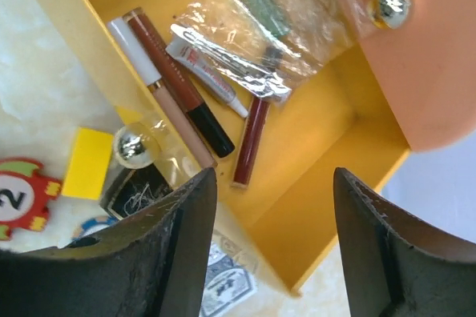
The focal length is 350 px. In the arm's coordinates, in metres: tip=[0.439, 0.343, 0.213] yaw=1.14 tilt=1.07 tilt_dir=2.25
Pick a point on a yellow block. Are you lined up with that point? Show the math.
Yellow block: at (92, 149)
Spot straight below the gripper: (137, 156)
Error right in the image ≈ -0.038 m
Error up in the image ≈ 0.007 m
Image right, in the arm's axes = (cos(yaw), sin(yaw)) = (cos(1.14), sin(1.14)) = (0.418, 0.909)
Image up, in the arm's axes = (-sin(yaw), cos(yaw)) = (-0.909, 0.418)
Move = error right × image right + error up × image up = -0.038 × (0.418, 0.909) + 0.007 × (-0.909, 0.418) = (-0.022, -0.032) m
Goal = tip + move = (0.439, 0.343) + (-0.022, -0.032) = (0.417, 0.311) m
Length of the move = √((-0.022)² + (-0.032)²) = 0.039 m
Lined up (within 0.02 m)? 0.039 ≥ 0.02, so no
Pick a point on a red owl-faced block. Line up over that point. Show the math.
Red owl-faced block: at (0, 192)
Spot straight below the gripper: (137, 156)
Error right in the image ≈ -0.091 m
Error up in the image ≈ -0.021 m
Image right, in the arm's axes = (cos(yaw), sin(yaw)) = (cos(1.14), sin(1.14)) = (0.418, 0.909)
Image up, in the arm's axes = (-sin(yaw), cos(yaw)) = (-0.909, 0.418)
Move = error right × image right + error up × image up = -0.091 × (0.418, 0.909) + (-0.021) × (-0.909, 0.418) = (-0.019, -0.091) m
Goal = tip + move = (0.439, 0.343) + (-0.019, -0.091) = (0.420, 0.252) m
Length of the move = √((-0.019)² + (-0.091)²) = 0.093 m
Lined up already (within 0.02 m)? 0.093 ≥ 0.02, so no
